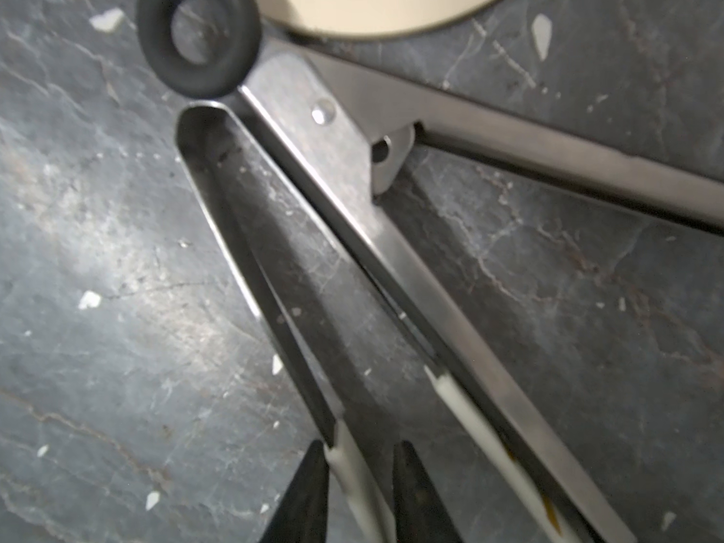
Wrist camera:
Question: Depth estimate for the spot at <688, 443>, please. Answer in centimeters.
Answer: 11.1 centimeters

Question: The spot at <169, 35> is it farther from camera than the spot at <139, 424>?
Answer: no

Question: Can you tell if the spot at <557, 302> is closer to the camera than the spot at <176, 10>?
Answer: no

